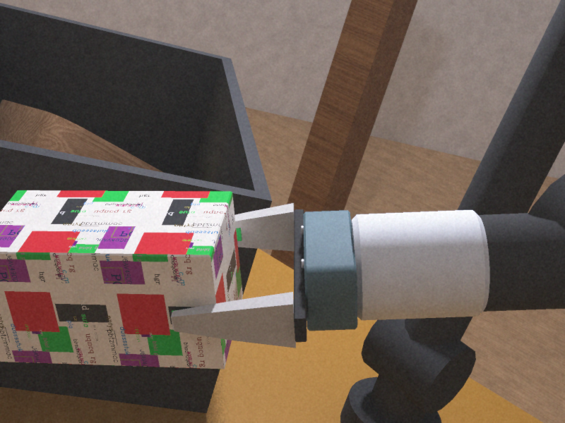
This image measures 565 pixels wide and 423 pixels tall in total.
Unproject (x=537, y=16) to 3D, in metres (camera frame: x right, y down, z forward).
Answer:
(1.288, -0.988, 4.056)

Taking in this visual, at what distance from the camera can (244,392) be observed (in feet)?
2.525

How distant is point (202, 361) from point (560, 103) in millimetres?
366

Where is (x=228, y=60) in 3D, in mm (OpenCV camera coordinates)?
(-66, -185, 980)

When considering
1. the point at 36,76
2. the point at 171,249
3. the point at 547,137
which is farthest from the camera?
the point at 36,76

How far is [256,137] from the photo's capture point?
371.4cm

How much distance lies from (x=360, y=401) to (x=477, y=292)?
356mm

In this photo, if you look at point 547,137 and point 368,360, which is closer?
point 547,137

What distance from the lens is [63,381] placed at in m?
0.689

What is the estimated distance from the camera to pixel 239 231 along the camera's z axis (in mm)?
485

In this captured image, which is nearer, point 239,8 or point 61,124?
point 61,124

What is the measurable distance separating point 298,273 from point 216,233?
0.168ft

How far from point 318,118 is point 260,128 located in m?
1.441

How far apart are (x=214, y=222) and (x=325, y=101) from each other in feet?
6.565

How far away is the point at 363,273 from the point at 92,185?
27.2 cm

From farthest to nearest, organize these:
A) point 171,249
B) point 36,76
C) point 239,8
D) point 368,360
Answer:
point 239,8 > point 36,76 > point 368,360 > point 171,249

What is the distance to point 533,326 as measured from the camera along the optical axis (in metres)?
2.785

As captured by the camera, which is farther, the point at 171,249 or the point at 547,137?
the point at 547,137

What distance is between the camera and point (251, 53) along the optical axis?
155.25 inches

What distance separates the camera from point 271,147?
3644mm

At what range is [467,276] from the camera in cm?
41.8

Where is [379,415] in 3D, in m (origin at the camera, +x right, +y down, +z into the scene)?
(0.089, 0.188, 0.738)

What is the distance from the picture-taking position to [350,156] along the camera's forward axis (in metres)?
2.456
